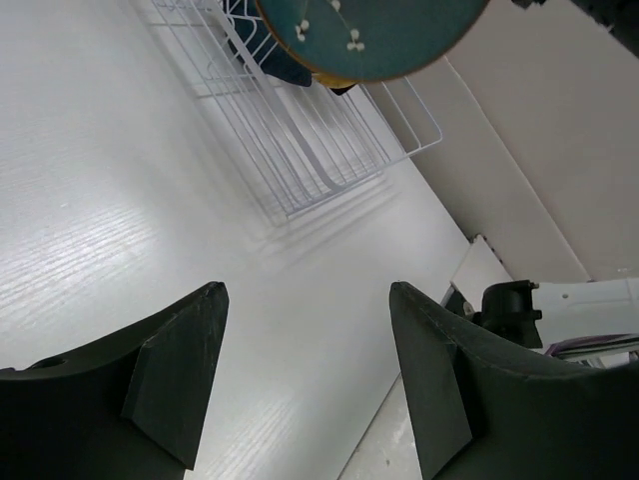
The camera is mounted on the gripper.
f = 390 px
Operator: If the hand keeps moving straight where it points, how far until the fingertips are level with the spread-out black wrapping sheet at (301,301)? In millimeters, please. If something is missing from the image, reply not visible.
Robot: not visible
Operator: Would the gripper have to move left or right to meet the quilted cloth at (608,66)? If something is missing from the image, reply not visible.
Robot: not visible
